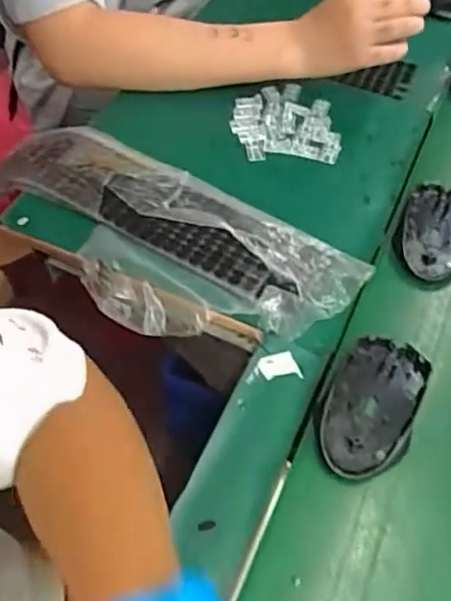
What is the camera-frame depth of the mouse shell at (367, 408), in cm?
44.4
